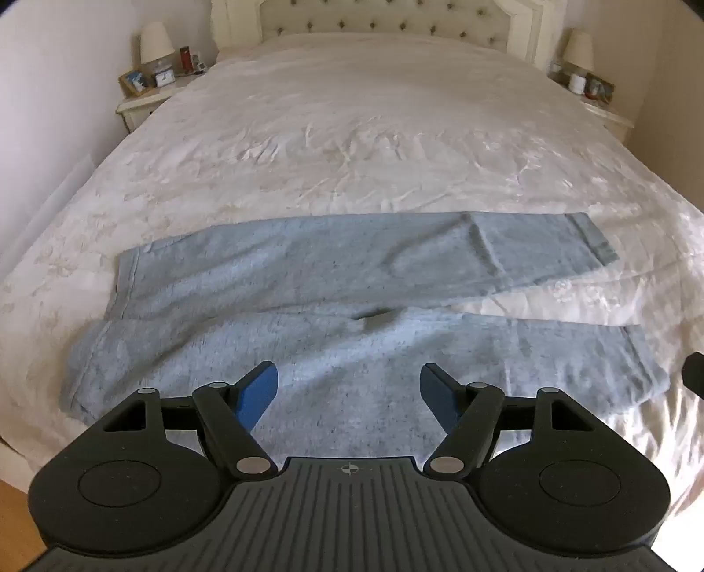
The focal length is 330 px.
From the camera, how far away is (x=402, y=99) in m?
0.87

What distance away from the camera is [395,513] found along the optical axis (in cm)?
4.9

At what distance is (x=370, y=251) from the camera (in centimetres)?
49.3

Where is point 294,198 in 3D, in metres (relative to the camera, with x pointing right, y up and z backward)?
(-0.101, 0.177, -0.571)

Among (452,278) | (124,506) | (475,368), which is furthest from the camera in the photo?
(452,278)

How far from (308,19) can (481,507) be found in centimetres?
194.7

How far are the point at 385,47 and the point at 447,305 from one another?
1364 mm

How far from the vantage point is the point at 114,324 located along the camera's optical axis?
37.0 centimetres

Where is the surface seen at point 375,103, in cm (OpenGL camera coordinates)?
(7.5, 56.7, -84.7)

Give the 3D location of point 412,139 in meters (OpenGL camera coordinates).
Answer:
(0.148, 0.372, -0.706)

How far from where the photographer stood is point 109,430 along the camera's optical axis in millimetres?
66

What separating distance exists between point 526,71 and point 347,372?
1685 millimetres

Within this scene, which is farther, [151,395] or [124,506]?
[151,395]

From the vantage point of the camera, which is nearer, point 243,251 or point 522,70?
point 243,251

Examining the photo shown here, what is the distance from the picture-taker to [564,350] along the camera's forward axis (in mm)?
380

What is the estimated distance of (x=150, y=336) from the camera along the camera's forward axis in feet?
1.22

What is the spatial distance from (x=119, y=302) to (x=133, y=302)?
0.03 metres

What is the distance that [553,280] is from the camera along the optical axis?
17.83 inches

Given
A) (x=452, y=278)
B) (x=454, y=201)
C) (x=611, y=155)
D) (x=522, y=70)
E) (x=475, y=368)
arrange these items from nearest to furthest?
(x=475, y=368)
(x=452, y=278)
(x=454, y=201)
(x=611, y=155)
(x=522, y=70)

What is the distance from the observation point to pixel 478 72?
42.81 inches

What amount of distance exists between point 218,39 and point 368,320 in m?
1.86

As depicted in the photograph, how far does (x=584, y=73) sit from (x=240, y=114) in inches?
82.24

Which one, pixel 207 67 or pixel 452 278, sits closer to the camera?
pixel 452 278
